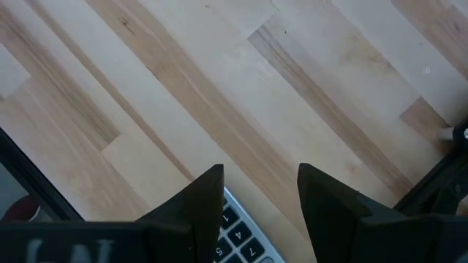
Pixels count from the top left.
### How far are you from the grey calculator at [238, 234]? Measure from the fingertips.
About 11.7 centimetres from the grey calculator at [238, 234].

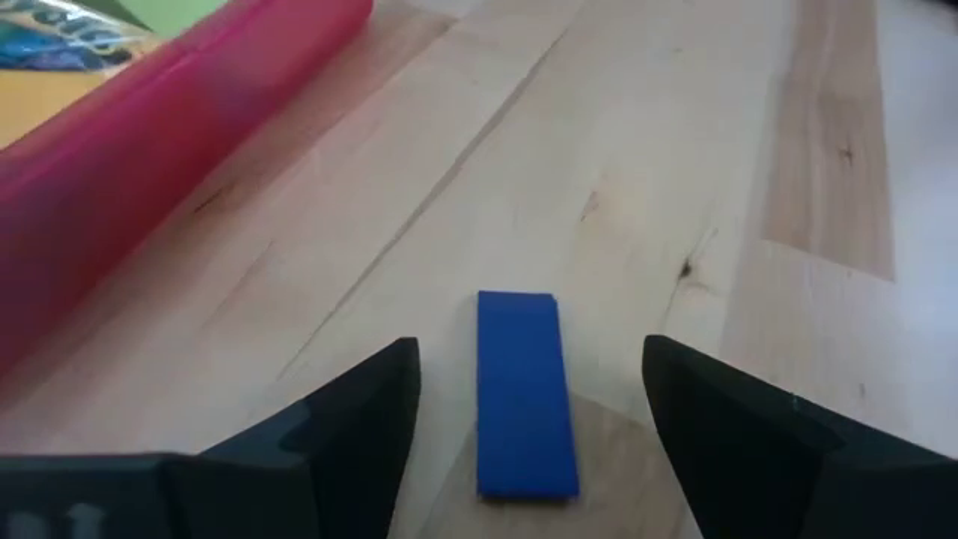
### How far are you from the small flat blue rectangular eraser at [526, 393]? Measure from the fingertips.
About 0.7 centimetres from the small flat blue rectangular eraser at [526, 393].

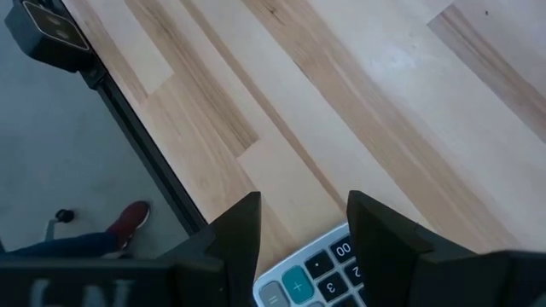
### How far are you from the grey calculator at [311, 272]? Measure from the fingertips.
About 11.2 centimetres from the grey calculator at [311, 272].

